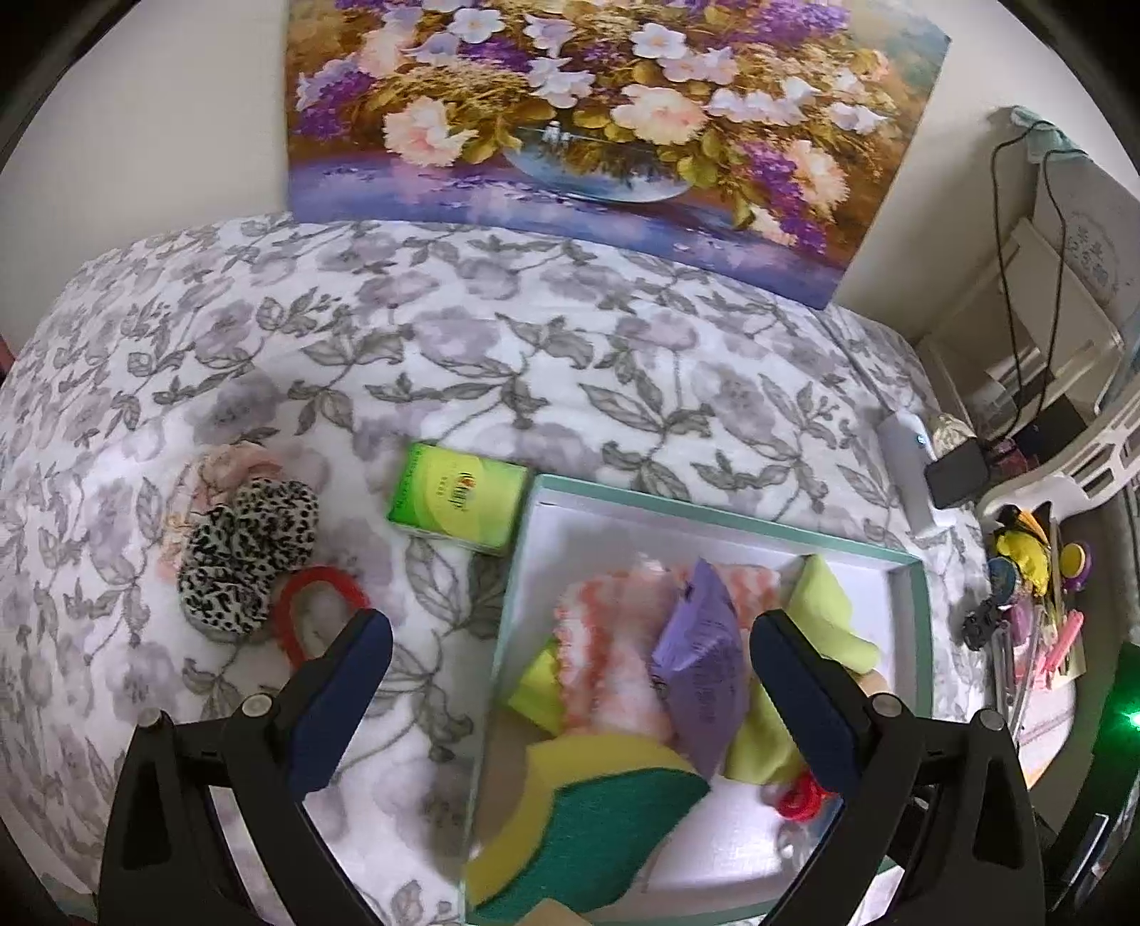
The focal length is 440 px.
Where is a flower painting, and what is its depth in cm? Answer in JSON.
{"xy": [738, 139], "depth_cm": 26.9}
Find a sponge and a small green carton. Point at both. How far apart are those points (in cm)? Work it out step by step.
Sponge: pixel (599, 802), depth ≈ 11.8 cm
Small green carton: pixel (449, 493), depth ≈ 21.4 cm
Offset across the image ≈ 12.4 cm
Depth offset = 21.4 - 11.8 = 9.6 cm
Distance = √(offset across the image² + depth offset²) = √(12.4² + 9.6²) = 15.7 cm
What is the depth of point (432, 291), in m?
0.307
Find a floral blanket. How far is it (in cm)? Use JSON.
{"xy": [326, 345], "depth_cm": 25.2}
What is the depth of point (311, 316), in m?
0.280
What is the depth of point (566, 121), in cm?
27.3
